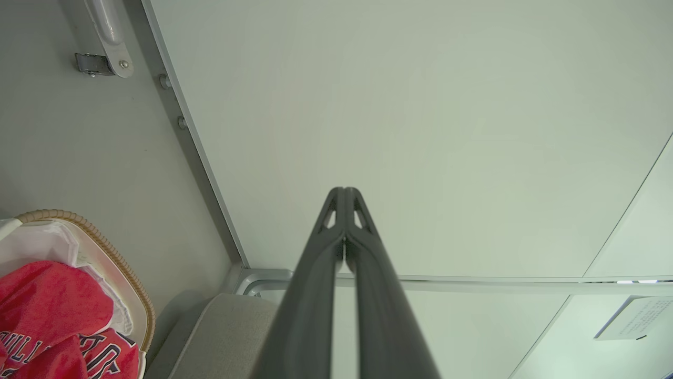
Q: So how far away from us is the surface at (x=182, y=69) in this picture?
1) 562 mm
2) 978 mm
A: 1) 562 mm
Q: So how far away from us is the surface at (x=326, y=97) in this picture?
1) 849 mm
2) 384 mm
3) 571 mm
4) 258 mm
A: 3) 571 mm
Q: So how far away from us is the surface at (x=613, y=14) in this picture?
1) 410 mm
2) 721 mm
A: 1) 410 mm
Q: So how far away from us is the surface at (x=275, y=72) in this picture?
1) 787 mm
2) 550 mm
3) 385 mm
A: 2) 550 mm
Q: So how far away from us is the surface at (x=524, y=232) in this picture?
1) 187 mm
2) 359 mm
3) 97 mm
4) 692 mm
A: 4) 692 mm
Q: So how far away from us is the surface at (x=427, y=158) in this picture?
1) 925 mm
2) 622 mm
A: 2) 622 mm
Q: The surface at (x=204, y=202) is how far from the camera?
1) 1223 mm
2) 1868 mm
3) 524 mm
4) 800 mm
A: 4) 800 mm
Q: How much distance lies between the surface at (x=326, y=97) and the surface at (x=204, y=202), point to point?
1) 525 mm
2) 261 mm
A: 1) 525 mm
